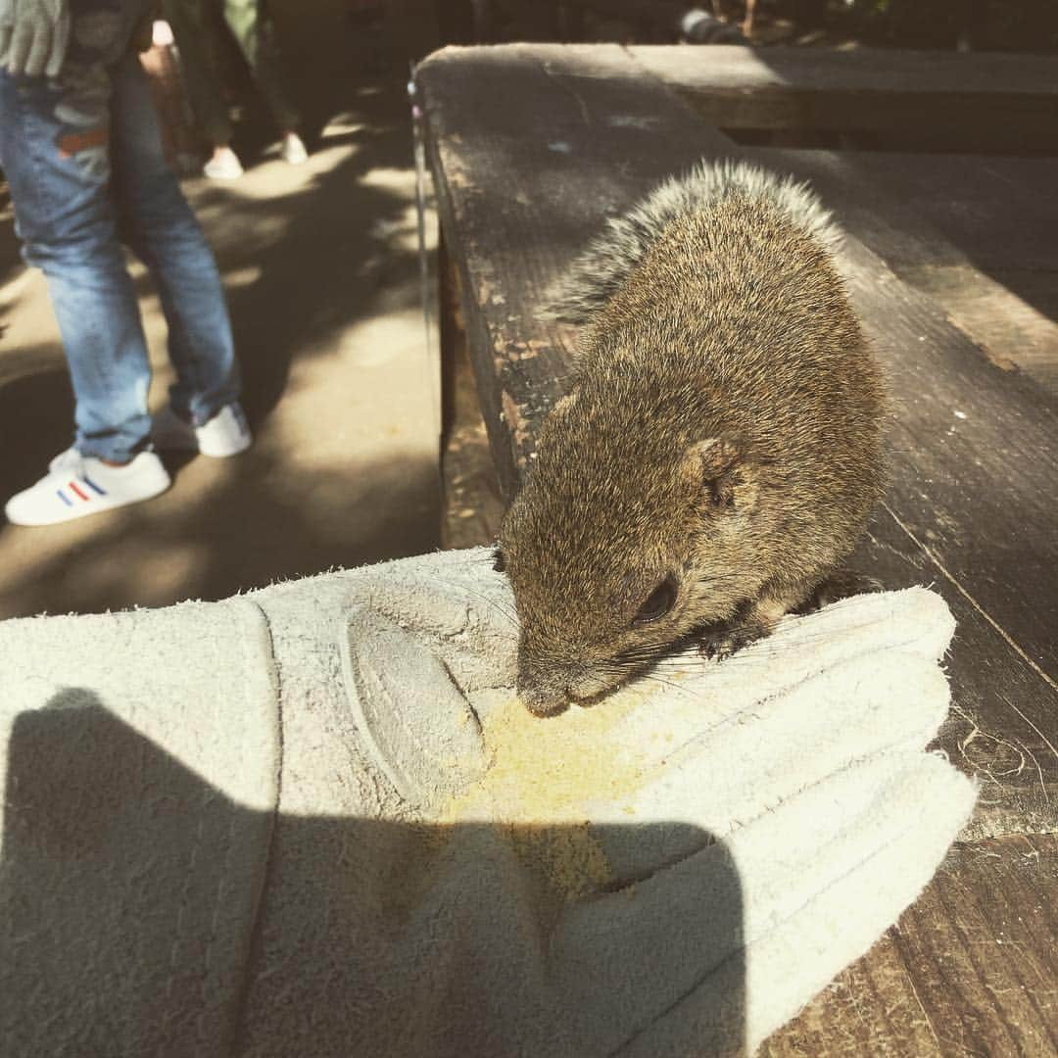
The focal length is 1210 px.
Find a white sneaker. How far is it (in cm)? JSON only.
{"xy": [204, 435], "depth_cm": 189.7}
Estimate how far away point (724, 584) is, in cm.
99.1
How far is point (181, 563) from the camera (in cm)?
169.2
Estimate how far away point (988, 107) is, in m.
1.96
